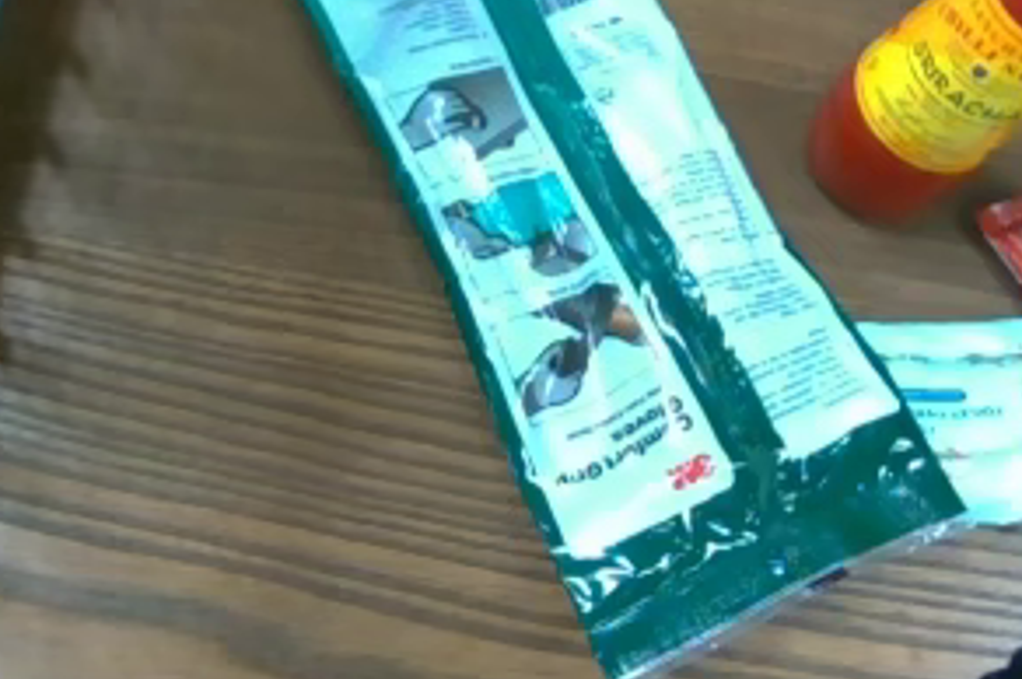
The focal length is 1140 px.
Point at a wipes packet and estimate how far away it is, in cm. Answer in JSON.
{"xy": [719, 456], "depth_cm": 37.6}
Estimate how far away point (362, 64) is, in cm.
42.7
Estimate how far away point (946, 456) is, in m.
0.400
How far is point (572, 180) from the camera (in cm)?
41.8
